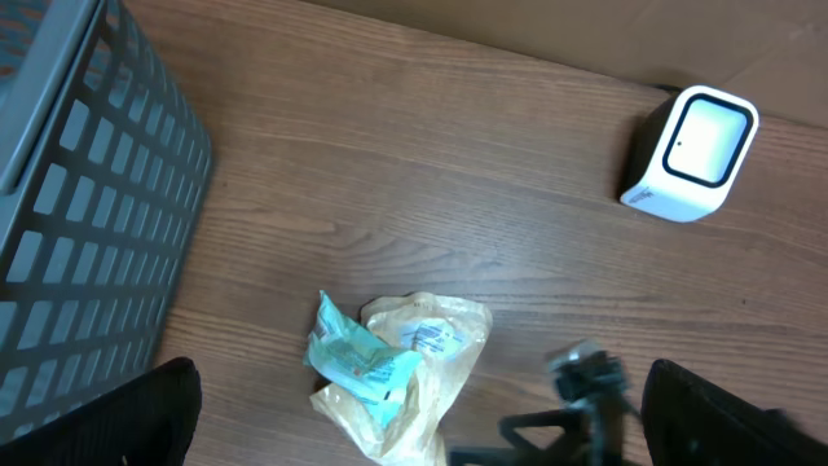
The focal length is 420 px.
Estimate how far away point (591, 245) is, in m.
0.478
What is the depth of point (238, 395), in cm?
42.8
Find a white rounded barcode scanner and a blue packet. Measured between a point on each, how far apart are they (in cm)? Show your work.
White rounded barcode scanner: pixel (696, 133), depth: about 42.3 cm
Blue packet: pixel (366, 366), depth: about 37.3 cm
Offset in the image plane: about 39.6 cm
Depth offset = 42.3 - 37.3 = 5.0 cm
Distance = sqrt(offset in the image plane^2 + depth offset^2) = sqrt(39.6^2 + 5.0^2) = 39.9 cm
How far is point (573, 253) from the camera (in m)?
0.476
